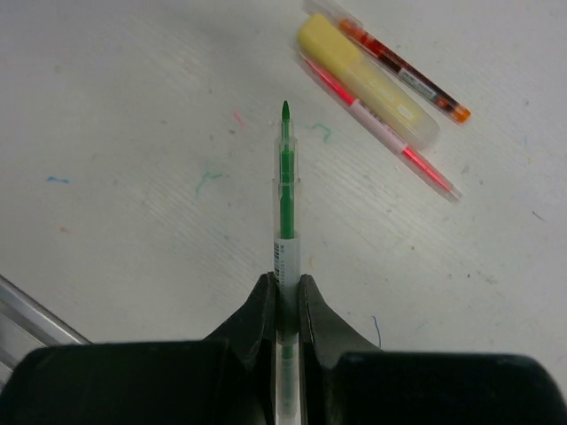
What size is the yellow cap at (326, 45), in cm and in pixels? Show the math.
Real span: about 4.2 cm
Edges: (304, 24), (349, 66)
Span in the image = sqrt((349 - 304)^2 + (66 - 24)^2) = 62 px
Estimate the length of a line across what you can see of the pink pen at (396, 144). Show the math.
Real span: about 14.8 cm
Edges: (304, 61), (457, 199)
Span in the image = sqrt((457 - 304)^2 + (199 - 61)^2) = 206 px
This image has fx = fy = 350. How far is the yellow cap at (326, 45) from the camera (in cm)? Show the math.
Distance from the camera = focal length * real span / span in the image = 350 * 4.2 / 62 = 23.7 cm
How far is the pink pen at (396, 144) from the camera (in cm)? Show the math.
Distance from the camera = focal length * real span / span in the image = 350 * 14.8 / 206 = 25.1 cm
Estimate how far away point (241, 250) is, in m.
0.25
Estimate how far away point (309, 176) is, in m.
0.25
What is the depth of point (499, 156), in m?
0.25
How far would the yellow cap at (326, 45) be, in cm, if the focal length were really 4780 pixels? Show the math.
Distance from the camera = focal length * real span / span in the image = 4780 * 4.2 / 62 = 323.8 cm
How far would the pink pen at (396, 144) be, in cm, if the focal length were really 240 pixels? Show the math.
Distance from the camera = focal length * real span / span in the image = 240 * 14.8 / 206 = 17.2 cm
